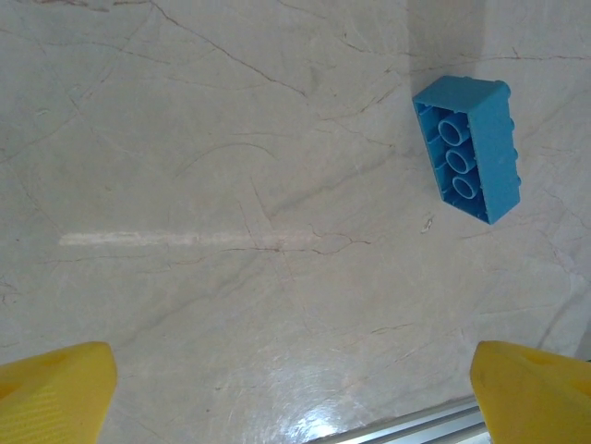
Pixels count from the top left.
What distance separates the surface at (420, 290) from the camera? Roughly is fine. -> 22 centimetres
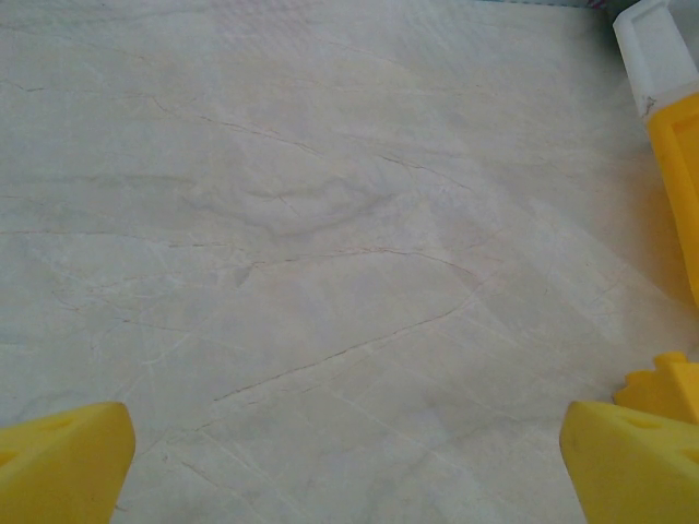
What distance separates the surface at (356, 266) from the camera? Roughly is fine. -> 19 centimetres
